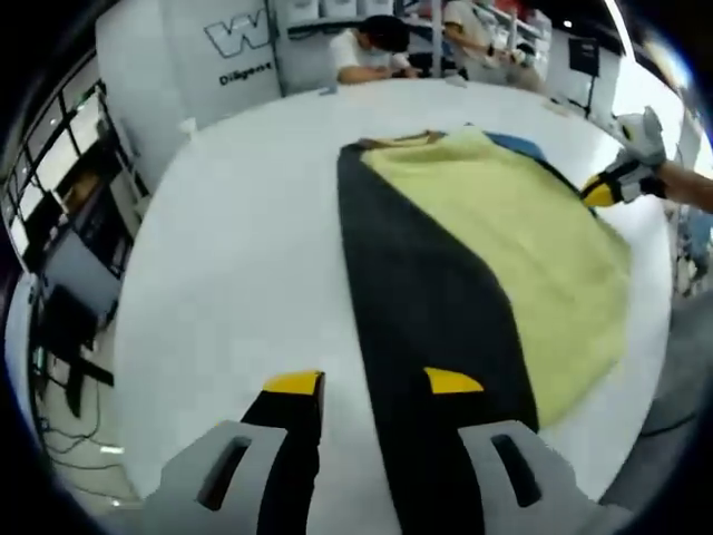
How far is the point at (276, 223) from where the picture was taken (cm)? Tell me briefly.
Approximately 23.5 centimeters.
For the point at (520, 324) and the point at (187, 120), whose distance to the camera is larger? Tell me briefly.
The point at (187, 120) is deeper.
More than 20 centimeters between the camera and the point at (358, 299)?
No
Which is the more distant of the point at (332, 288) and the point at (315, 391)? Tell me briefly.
I'd go with the point at (332, 288).
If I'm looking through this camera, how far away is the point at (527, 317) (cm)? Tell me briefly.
The point at (527, 317) sits about 14.9 centimeters away.
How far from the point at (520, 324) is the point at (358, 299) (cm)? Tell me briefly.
About 12.7 centimeters apart.
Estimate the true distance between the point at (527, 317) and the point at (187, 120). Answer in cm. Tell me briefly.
Roughly 87.7 centimeters in a straight line.
